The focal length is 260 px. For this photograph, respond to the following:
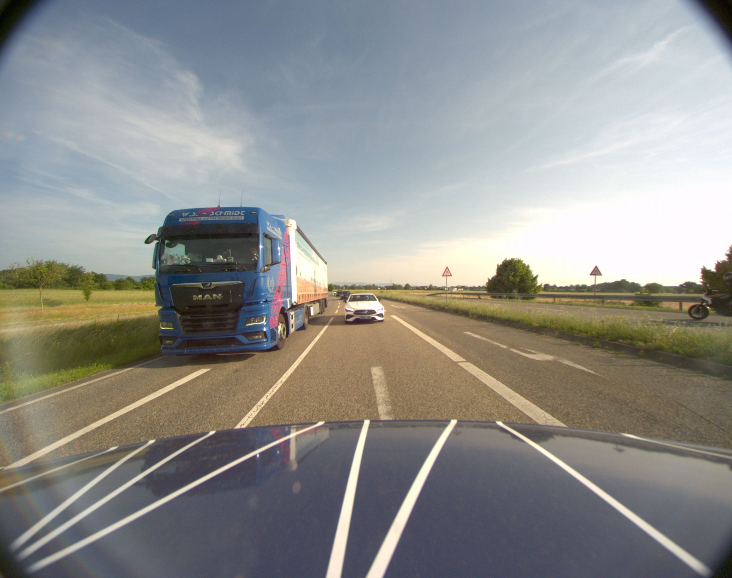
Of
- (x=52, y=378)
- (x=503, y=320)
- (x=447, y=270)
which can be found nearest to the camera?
(x=52, y=378)

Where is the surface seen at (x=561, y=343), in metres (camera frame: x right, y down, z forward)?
(5.37, 1.42, 7.12)

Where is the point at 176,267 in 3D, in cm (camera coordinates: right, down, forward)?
(-417, -52, 563)

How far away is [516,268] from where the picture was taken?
104 ft

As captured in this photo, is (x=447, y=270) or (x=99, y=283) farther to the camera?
(x=99, y=283)

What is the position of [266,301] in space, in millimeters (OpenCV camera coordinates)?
(-2364, 234, 6013)

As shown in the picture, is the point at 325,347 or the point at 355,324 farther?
the point at 355,324

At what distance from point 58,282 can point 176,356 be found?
88.9 feet

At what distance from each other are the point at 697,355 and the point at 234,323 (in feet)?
29.1

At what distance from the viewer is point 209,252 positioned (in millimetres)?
6933

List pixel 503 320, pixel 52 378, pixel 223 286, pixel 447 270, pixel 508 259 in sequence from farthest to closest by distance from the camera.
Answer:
pixel 508 259 → pixel 447 270 → pixel 503 320 → pixel 52 378 → pixel 223 286

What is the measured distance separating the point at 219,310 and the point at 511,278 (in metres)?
33.4

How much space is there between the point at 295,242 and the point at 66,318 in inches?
976

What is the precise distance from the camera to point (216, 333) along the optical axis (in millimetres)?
5611

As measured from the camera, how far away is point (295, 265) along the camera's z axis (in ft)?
29.2

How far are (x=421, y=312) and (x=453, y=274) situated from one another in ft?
12.0

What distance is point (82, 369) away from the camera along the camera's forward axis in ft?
20.8

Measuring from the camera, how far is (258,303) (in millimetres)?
5680

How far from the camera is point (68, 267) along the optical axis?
69.8 feet

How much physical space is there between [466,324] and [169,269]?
10723 mm

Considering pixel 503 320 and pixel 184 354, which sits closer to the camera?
pixel 184 354

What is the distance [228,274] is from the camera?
18.0ft

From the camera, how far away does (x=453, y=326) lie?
11.0 m
